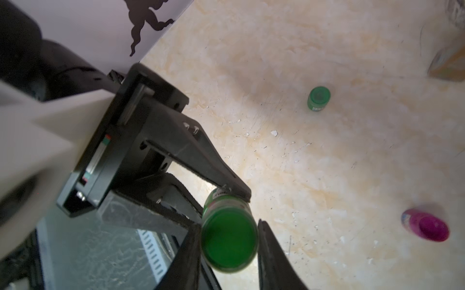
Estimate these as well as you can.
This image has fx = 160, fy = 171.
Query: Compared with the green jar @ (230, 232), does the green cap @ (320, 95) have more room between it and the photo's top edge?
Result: No
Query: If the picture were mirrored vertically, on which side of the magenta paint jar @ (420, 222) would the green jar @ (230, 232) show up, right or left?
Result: Left
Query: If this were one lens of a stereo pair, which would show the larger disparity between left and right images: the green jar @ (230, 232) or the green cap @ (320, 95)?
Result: The green jar
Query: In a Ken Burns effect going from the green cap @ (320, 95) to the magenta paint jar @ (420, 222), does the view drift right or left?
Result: Right
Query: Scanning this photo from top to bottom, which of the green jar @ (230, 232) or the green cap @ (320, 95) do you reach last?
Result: The green jar
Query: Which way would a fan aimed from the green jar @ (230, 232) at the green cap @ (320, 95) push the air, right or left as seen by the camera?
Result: Right
